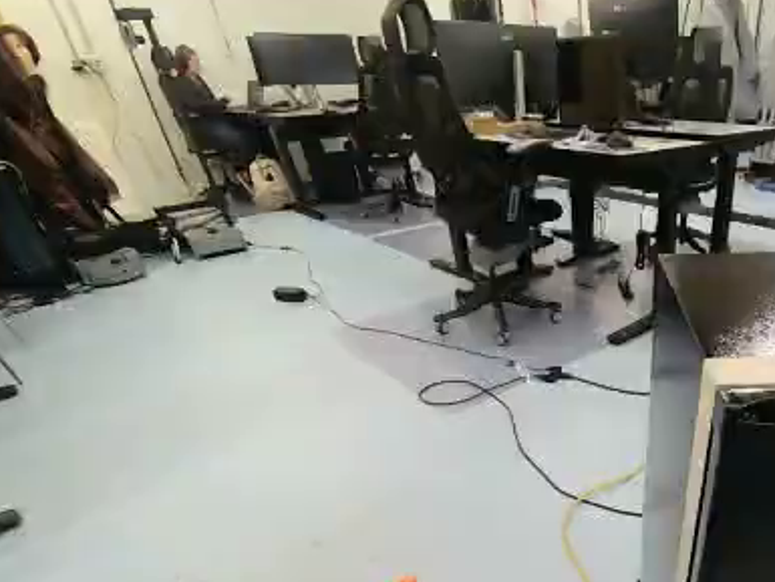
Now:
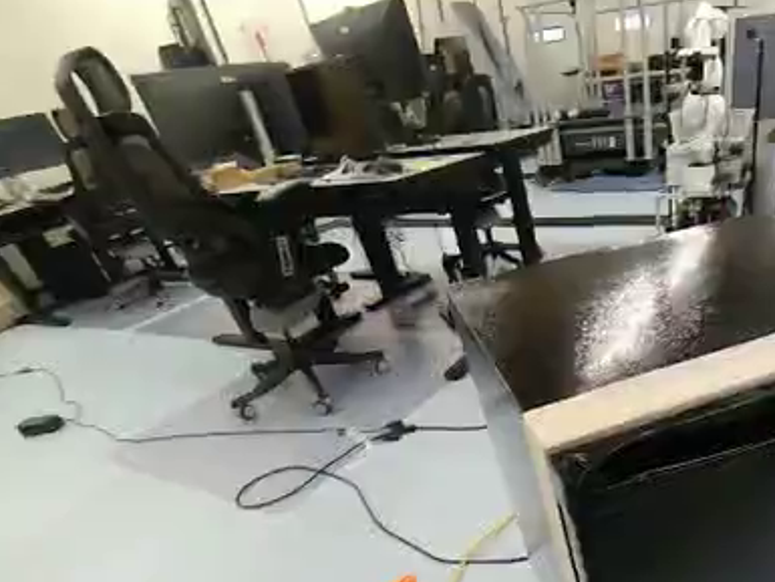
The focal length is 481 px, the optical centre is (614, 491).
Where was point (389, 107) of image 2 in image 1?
[630, 84]
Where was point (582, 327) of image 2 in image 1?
[766, 310]
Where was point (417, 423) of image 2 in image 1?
[573, 373]
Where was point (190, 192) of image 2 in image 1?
[457, 132]
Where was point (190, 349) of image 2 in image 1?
[410, 264]
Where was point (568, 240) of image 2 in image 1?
[760, 239]
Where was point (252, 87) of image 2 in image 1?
[524, 48]
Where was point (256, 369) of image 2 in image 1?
[459, 294]
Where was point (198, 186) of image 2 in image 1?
[464, 128]
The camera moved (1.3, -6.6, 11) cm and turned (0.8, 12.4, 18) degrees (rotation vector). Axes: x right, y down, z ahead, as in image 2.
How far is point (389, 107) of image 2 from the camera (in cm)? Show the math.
In image 1: (630, 84)
Lens distortion: small
Without the rotation = (630, 84) rotated by (-0.8, -12.4, -18) degrees = (396, 109)
Parallax in x = 396 − 389 = 7 px, too small to triangulate
Depth by eye ≈ 197.8 cm
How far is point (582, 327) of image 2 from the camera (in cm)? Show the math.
In image 1: (766, 310)
Lens distortion: small
Without the rotation = (766, 310) rotated by (-0.8, -12.4, -18) degrees = (599, 302)
Parallax in y = 302 − 327 = -25 px
Pixels from centre = 302 − 491 = -189 px
Depth = (focal length × move down − pixels from centre × move ahead) ÷ parallax = (481 × (-6.6) − (-189) × 11) ÷ (-25) = (-3174.6 − (-2079)) ÷ (-25) = -1095.6 ÷ (-25) = 43.8 cm
